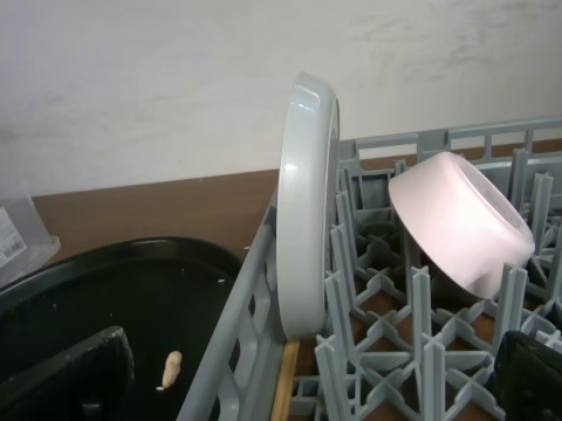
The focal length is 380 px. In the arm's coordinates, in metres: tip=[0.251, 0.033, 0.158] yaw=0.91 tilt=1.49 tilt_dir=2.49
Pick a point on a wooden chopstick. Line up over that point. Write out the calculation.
Wooden chopstick: at (286, 380)
Where the gripper would land: below the image
Error right in the image ≈ -0.041 m
Error up in the image ≈ 0.099 m
Image right, in the arm's axes = (cos(yaw), sin(yaw)) = (cos(0.91), sin(0.91)) = (0.614, 0.790)
Image up, in the arm's axes = (-sin(yaw), cos(yaw)) = (-0.790, 0.614)
Move = error right * image right + error up * image up = -0.041 * (0.614, 0.790) + 0.099 * (-0.790, 0.614) = (-0.103, 0.028) m
Goal = tip + move = (0.251, 0.033) + (-0.103, 0.028) = (0.148, 0.061) m
Length of the move = sqrt((-0.103)^2 + 0.028^2) = 0.107 m
Lined up already (within 0.02 m)? 0.107 >= 0.02, so no
